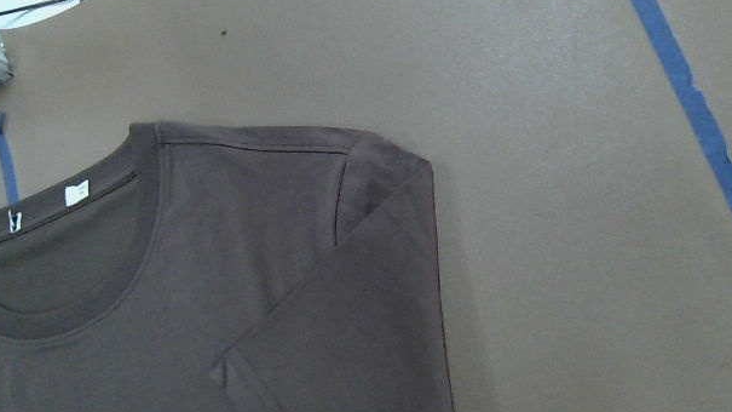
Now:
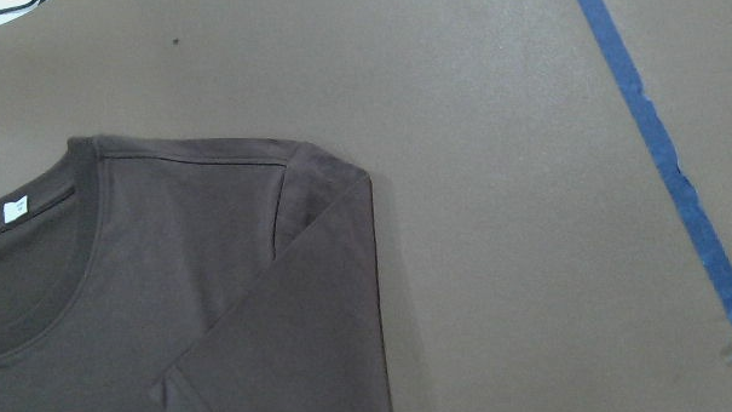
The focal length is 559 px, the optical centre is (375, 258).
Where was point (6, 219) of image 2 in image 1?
[68, 203]
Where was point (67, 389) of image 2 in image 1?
[127, 369]
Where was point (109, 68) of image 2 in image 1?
[169, 56]
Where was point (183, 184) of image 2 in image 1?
[242, 171]
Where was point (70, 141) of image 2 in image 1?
[132, 126]
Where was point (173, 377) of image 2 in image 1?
[232, 359]
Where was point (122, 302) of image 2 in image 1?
[182, 285]
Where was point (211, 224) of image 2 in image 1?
[270, 211]
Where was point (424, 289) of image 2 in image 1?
[484, 277]
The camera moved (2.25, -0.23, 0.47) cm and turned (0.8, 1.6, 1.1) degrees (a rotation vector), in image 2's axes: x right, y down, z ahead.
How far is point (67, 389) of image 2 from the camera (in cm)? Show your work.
In image 1: (127, 369)
Lens distortion: small
Corrected for the turn = (127, 369) rotated by (-0.8, -1.6, -1.1) degrees = (110, 384)
Shift in x = 110 - 67 = 43 px
Pixels from centre = 110 - 375 = -265 px
Depth = (focal length * move right - pixels from centre * move ahead) / shift = (559 * 2.25 - (-265) * 0.47) / 43 = (1257.75 - (-124.55)) / 43 = 1382.3 / 43 = 32.1 cm
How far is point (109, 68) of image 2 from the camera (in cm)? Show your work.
In image 1: (169, 56)
Lens distortion: small
Corrected for the turn = (169, 56) rotated by (-0.8, -1.6, -1.1) degrees = (148, 67)
Shift in x = 148 - 109 = 39 px
Pixels from centre = 148 - 375 = -227 px
Depth = (focal length * move right - pixels from centre * move ahead) / shift = (559 * 2.25 - (-227) * 0.47) / 39 = (1257.75 - (-106.69)) / 39 = 1364.44 / 39 = 35.0 cm
